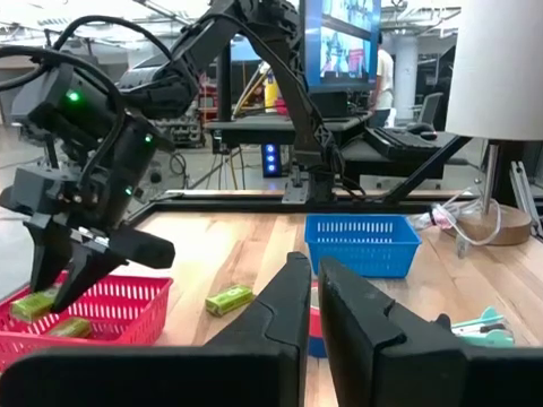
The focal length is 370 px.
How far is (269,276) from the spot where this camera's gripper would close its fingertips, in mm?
403

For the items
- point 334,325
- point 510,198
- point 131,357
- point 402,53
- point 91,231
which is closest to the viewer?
point 131,357

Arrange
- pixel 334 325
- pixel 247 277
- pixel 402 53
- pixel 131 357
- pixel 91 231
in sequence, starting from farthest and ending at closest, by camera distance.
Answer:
1. pixel 402 53
2. pixel 247 277
3. pixel 91 231
4. pixel 334 325
5. pixel 131 357

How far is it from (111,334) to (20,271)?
2.09 m

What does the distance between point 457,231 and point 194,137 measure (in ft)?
12.27

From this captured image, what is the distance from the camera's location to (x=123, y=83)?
1.259ft

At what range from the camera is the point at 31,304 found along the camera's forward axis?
1.152 ft

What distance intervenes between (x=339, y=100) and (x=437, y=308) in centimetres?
89.5

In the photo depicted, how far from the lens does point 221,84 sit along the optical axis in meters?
1.07

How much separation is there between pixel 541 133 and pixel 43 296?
70.5 cm

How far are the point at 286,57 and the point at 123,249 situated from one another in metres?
0.41

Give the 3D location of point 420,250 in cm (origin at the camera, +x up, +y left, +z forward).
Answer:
(-7.7, -24.4, 59.1)

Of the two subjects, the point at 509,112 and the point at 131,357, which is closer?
the point at 131,357

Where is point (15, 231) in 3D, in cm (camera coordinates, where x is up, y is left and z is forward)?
(-20.0, 184.5, 265.8)

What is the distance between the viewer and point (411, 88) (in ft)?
12.37

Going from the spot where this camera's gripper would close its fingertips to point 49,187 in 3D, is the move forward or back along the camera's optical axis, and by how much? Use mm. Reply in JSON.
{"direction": "forward", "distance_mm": 211}

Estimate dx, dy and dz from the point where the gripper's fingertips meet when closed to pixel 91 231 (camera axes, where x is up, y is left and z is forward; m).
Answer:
(-0.007, 0.189, 0.252)

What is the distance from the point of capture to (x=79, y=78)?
33.4 centimetres

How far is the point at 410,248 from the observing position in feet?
1.61

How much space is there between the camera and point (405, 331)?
0.202 ft

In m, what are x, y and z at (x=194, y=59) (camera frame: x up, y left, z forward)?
(0.174, 0.093, 0.444)

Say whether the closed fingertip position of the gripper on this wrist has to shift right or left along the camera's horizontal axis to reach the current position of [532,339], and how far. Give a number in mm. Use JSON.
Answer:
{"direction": "right", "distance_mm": 263}

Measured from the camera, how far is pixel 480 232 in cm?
60.7

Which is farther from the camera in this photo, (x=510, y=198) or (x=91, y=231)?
(x=510, y=198)

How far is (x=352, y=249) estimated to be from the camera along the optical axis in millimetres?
501

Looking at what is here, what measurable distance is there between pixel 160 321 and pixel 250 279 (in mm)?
143

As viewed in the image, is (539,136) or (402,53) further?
(402,53)
